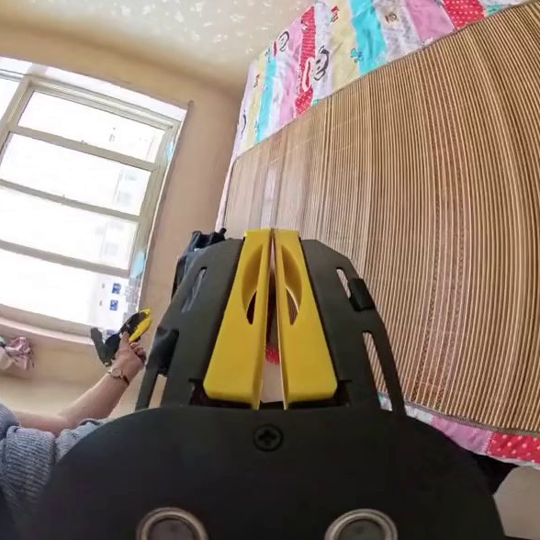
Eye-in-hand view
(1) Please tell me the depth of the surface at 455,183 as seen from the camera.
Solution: 39.2 cm
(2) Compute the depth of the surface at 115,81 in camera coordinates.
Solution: 127.8 cm
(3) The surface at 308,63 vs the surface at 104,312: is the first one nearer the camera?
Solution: Yep
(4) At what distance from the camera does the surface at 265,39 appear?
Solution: 114.6 cm
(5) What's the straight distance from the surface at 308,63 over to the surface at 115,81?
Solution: 140.9 cm
